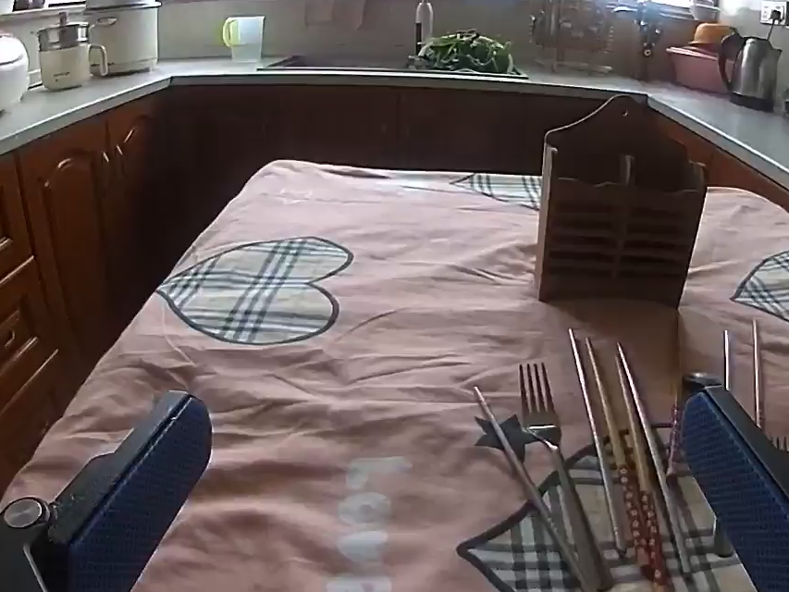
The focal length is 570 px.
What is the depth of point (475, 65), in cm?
169.4
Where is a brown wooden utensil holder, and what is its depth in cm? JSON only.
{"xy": [621, 191], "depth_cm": 47.3}
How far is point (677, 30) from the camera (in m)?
1.917
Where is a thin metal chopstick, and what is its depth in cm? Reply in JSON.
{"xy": [518, 470], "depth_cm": 31.1}
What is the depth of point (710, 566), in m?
0.239
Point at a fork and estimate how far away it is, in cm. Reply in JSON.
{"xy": [539, 415], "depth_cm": 36.0}
